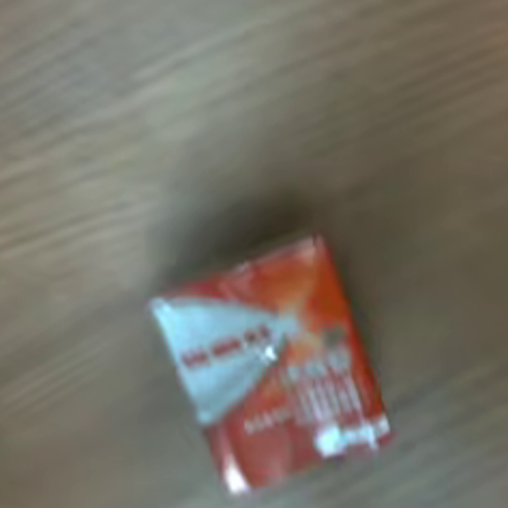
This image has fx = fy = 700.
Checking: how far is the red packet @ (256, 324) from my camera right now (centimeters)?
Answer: 26.8 cm.
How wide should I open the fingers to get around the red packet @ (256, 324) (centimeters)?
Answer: 6.8 cm.
